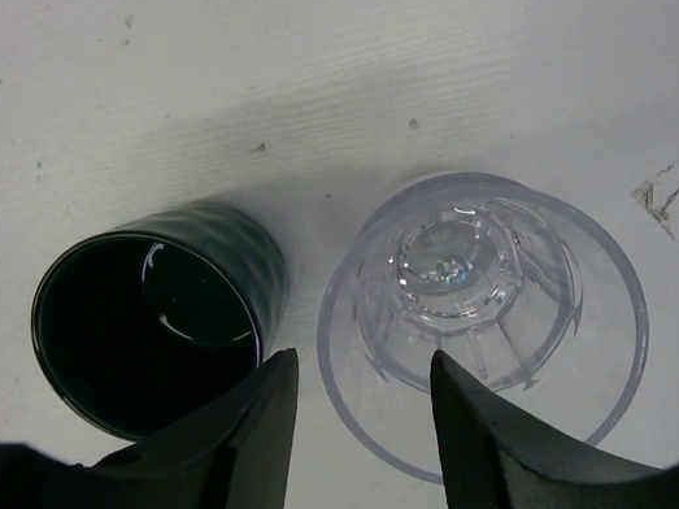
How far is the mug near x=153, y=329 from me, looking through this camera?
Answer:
26.6cm
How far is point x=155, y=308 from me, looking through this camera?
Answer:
27.4cm
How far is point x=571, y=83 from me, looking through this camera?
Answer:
23.9cm
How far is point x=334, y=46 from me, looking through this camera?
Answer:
24.1cm
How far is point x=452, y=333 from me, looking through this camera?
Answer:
26.7cm
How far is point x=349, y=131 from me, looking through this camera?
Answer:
25.2cm
